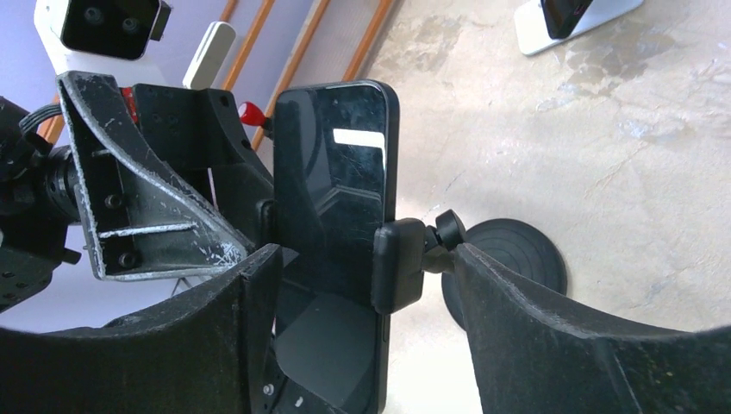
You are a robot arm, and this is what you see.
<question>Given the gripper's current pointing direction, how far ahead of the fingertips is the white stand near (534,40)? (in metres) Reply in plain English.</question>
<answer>0.299 m.</answer>
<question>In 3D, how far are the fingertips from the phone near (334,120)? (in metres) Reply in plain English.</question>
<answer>0.055 m, roughly.</answer>
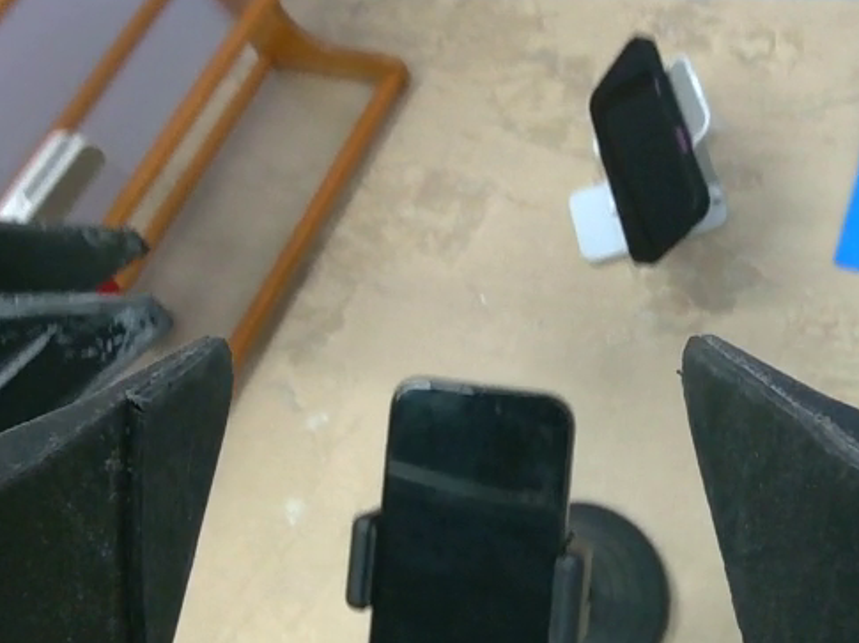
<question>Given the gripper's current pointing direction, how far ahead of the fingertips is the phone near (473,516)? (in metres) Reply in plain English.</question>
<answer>0.023 m.</answer>
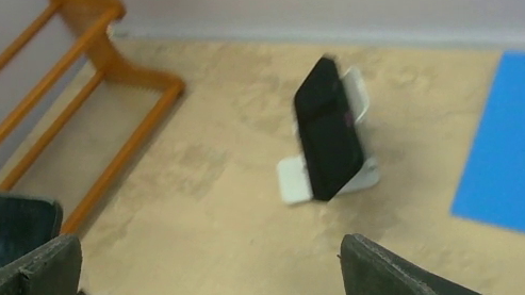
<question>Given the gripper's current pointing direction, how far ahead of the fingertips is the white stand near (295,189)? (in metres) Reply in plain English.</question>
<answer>0.260 m.</answer>
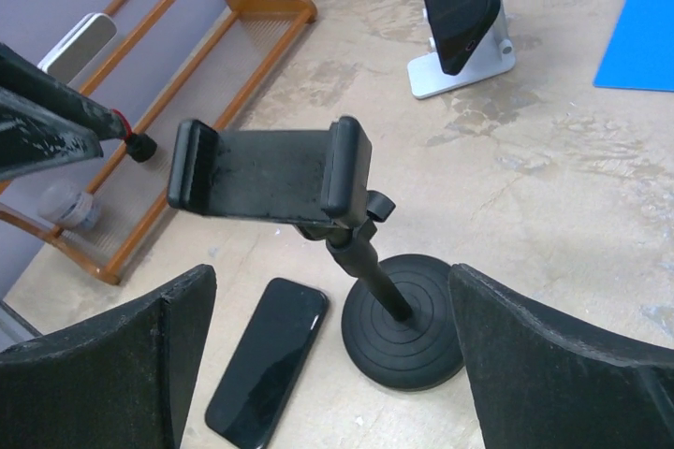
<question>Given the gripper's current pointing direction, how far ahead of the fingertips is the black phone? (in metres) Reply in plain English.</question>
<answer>0.057 m.</answer>
